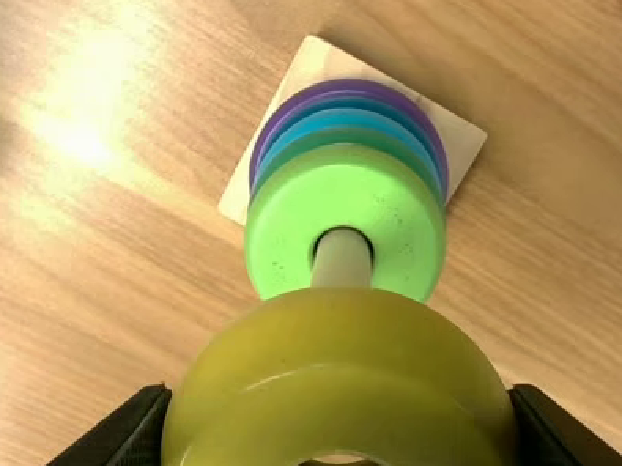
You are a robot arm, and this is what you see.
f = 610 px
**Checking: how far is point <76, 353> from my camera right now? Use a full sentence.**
Point <76, 353> lies at roughly 30.9 cm from the camera.

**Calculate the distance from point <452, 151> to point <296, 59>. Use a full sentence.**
As the crow flies, point <452, 151> to point <296, 59> is 7.3 cm.

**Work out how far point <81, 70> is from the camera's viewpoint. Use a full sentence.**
The range from the camera to point <81, 70> is 26.6 cm.

